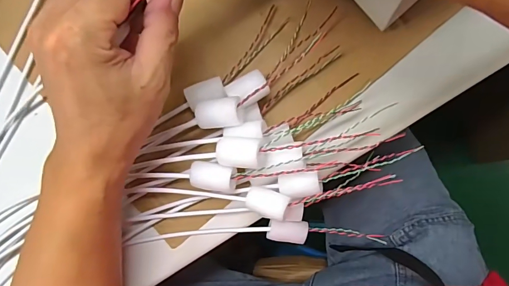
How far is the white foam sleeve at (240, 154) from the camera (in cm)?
28.0
